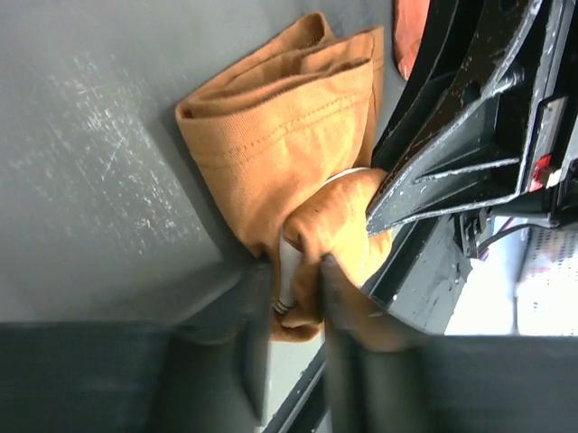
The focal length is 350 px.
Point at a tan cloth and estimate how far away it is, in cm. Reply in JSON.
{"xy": [284, 121], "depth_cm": 12.1}
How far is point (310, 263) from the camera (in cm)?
13.4
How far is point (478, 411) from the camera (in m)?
0.029
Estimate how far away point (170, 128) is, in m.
0.117
